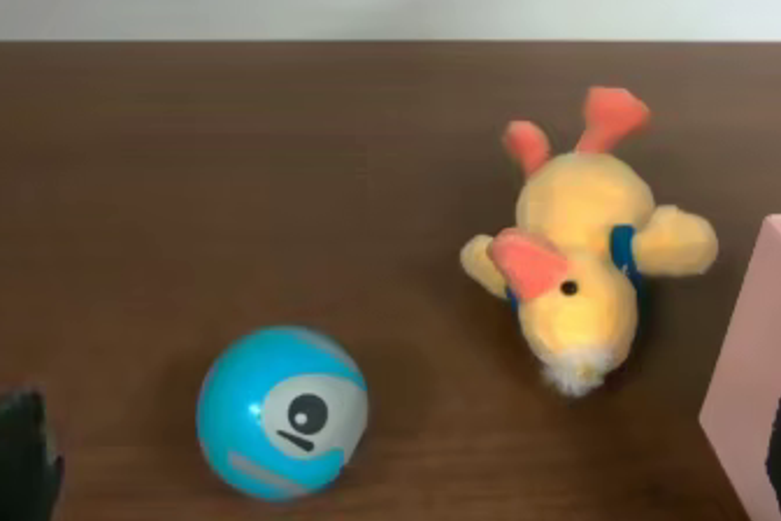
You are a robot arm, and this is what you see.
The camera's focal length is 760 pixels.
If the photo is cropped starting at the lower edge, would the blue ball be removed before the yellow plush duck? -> yes
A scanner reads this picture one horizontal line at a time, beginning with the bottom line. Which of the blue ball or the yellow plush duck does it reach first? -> the blue ball
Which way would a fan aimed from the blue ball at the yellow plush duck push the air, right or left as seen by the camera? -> right
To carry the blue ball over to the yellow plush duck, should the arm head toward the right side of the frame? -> yes
